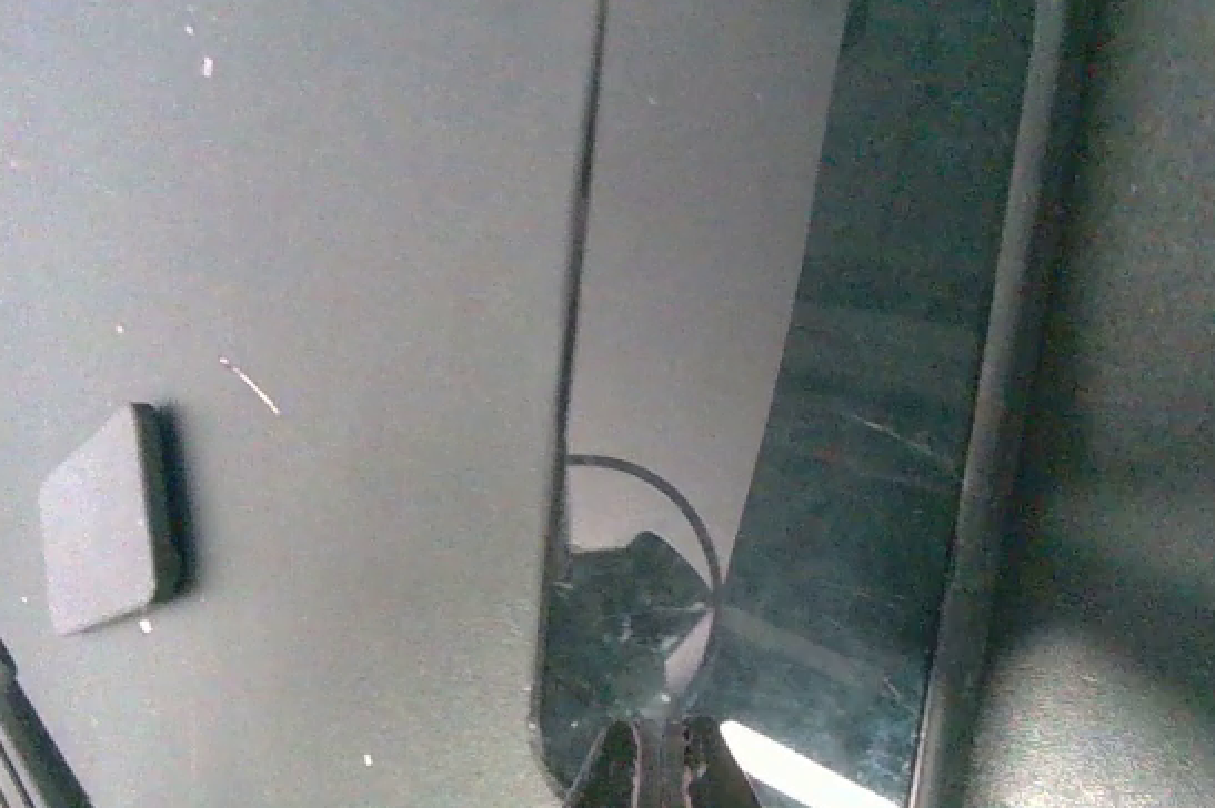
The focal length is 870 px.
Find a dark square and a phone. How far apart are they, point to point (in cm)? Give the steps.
Dark square: pixel (114, 513), depth ≈ 31.5 cm
Phone: pixel (800, 371), depth ≈ 12.0 cm
Difference in the image plane ≈ 21.5 cm
Depth difference = 31.5 - 12.0 = 19.5 cm
Straight-line distance = sqrt(difference in the image plane^2 + depth difference^2) = sqrt(21.5^2 + 19.5^2) = 29.0 cm
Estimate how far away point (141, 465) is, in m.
0.293
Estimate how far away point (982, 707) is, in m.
0.115
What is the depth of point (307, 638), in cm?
24.1
